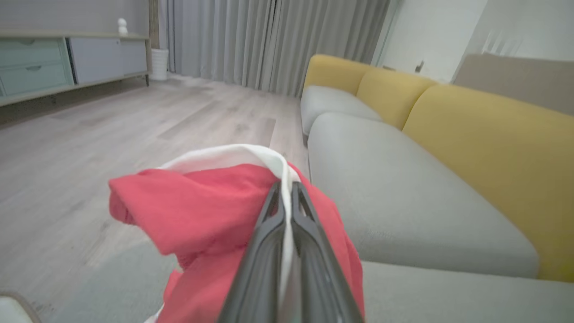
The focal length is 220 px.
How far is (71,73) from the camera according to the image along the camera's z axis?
57.51 inches

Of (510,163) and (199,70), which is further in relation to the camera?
(199,70)

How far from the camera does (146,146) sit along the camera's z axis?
1.281 metres

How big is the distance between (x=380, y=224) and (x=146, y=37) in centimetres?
273.5

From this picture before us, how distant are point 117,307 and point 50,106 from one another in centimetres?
206.9

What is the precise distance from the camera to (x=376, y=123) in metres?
1.355

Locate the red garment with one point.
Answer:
(202, 206)

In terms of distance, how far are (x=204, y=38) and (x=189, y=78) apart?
60.6cm

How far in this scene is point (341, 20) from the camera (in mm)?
2964

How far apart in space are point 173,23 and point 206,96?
57.96 inches

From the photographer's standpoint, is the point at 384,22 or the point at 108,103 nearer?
the point at 108,103

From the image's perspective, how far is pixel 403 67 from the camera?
2232 mm

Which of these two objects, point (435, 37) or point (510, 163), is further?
point (435, 37)

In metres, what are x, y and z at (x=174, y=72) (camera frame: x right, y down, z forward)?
(-1.713, -1.507, 3.286)

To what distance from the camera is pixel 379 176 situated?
706mm

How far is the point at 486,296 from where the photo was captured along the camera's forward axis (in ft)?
1.177

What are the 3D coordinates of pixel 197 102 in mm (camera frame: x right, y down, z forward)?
(-926, -717, 2239)

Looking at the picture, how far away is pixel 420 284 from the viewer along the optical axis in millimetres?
362
